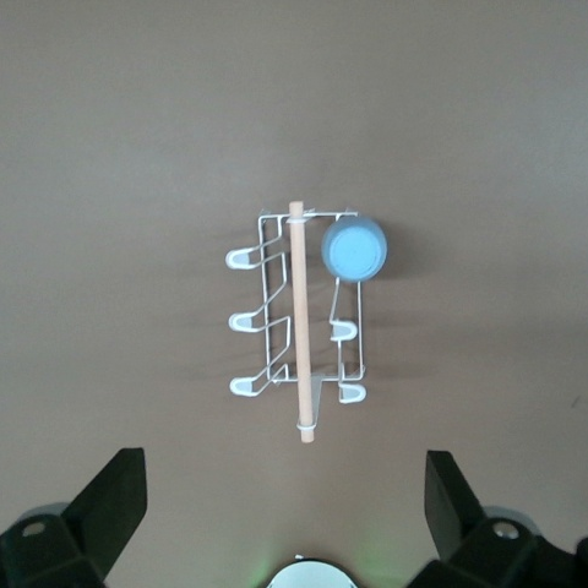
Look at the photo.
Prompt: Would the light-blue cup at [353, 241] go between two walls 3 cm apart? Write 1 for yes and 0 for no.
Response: 0

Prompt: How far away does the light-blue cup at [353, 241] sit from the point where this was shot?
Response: 475 mm

